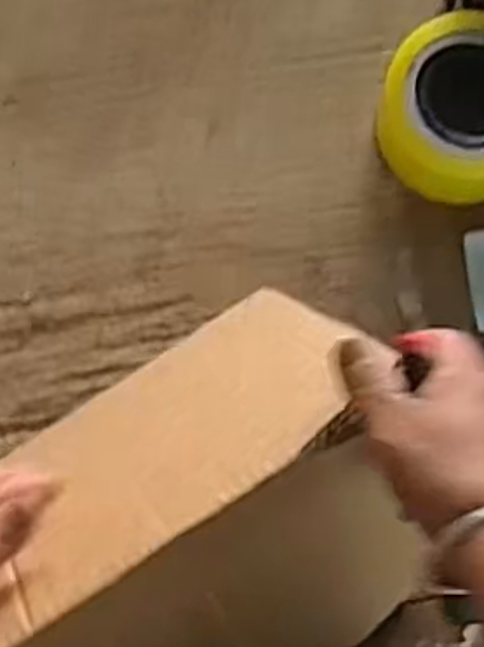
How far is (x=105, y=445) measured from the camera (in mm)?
576

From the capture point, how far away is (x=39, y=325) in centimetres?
68.6

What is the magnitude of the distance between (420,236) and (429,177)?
37 mm

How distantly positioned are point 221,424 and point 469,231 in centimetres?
26.8

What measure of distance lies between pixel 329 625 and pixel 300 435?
0.188 m

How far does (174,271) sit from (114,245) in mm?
44

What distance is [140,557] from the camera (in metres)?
0.469

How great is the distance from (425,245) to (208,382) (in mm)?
199

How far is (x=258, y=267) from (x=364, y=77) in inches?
5.65

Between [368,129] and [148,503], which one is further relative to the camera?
[368,129]

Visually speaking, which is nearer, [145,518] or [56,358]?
[145,518]

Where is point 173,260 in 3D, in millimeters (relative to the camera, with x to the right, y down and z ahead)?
(-46, -40, 694)

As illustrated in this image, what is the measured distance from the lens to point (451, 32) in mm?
682

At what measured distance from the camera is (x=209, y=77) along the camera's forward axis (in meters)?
0.714

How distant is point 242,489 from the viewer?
18.71 inches

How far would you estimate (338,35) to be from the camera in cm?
72.1

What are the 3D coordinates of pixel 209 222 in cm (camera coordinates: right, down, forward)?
(-2.2, -6.5, 69.7)

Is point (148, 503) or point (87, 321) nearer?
point (148, 503)

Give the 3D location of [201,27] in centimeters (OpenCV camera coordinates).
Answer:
(-2.8, -19.3, 72.1)

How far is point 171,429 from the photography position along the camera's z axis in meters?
0.549

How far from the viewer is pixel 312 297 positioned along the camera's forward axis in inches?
27.20
